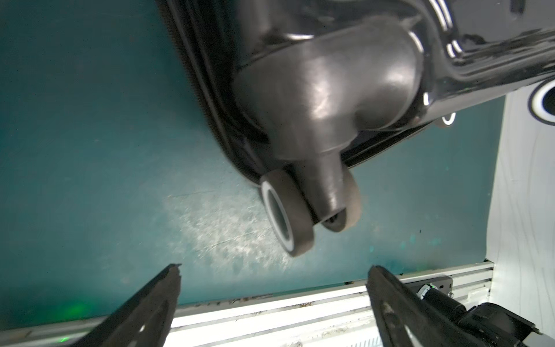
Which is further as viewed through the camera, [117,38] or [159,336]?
[117,38]

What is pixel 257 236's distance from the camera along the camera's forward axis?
0.903ft

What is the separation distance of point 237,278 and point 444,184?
0.46 m

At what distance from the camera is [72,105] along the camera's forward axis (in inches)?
7.62

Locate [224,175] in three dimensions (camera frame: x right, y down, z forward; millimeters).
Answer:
(-67, 7, 252)

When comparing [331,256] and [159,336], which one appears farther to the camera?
[331,256]

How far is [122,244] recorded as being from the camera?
217 mm

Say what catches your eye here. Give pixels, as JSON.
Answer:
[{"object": "caster wheel", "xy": [288, 210]}]

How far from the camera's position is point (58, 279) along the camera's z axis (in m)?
0.20

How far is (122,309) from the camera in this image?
0.218 ft

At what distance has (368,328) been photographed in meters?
0.36

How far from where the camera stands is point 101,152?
0.20 metres

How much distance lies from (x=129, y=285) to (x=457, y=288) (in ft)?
2.19

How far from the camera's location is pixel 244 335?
274 mm

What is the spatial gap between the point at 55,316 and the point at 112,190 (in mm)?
131

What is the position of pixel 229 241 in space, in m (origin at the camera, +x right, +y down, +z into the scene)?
(-0.063, 0.090, 0.261)

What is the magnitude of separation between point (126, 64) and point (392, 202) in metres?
0.45

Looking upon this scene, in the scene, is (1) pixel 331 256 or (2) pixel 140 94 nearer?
(2) pixel 140 94
